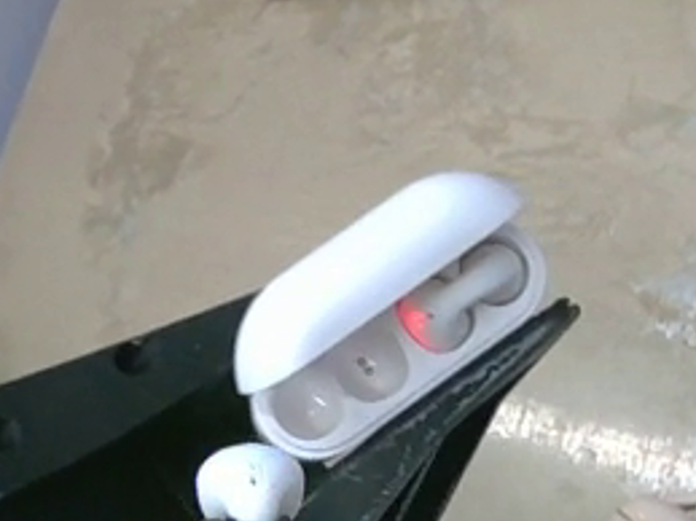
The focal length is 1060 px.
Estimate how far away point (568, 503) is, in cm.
46.0
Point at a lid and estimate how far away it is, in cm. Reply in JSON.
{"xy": [428, 226], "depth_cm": 19.4}
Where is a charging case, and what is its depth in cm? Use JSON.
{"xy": [329, 361], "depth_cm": 21.1}
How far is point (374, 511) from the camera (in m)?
0.21
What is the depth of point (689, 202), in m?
0.46
